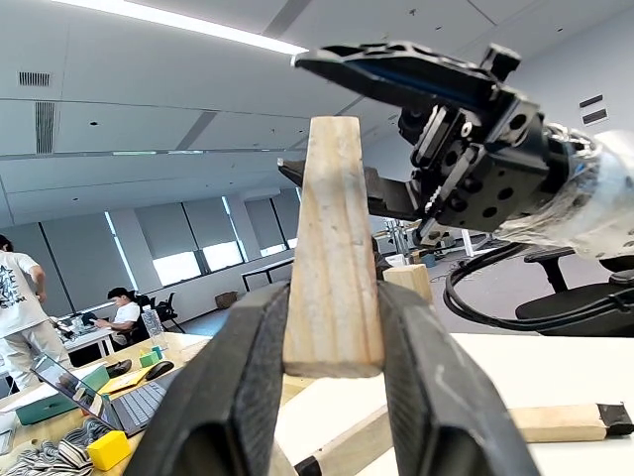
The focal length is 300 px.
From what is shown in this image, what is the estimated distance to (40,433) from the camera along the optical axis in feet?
2.44

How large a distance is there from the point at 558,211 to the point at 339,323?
19.9 cm

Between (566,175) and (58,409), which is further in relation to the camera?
(58,409)

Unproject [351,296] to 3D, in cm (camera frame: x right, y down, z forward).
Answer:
(0.7, 1.0, 8.9)

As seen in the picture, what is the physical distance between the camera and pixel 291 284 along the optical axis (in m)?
0.10

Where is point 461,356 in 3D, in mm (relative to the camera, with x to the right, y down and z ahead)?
(27, 19, 61)

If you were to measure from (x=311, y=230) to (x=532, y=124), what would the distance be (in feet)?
0.49

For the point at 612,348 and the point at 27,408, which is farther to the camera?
the point at 27,408

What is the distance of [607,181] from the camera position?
0.19m

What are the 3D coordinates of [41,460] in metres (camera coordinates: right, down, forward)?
(-0.537, 0.374, 0.548)

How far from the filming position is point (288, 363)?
0.272ft

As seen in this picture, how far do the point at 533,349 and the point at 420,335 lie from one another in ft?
1.83

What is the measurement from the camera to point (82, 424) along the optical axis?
2.413ft

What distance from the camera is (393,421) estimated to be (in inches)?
3.14

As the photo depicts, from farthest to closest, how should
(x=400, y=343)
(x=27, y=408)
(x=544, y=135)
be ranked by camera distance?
(x=27, y=408), (x=544, y=135), (x=400, y=343)

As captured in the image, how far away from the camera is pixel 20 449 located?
0.67 m

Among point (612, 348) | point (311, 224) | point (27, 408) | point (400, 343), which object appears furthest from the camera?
point (27, 408)

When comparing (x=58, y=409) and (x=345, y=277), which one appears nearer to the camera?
(x=345, y=277)

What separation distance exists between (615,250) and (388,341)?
0.24 meters

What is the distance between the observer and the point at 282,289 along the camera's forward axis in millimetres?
93

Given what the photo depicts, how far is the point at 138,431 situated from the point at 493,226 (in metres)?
0.76

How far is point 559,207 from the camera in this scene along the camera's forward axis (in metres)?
0.20
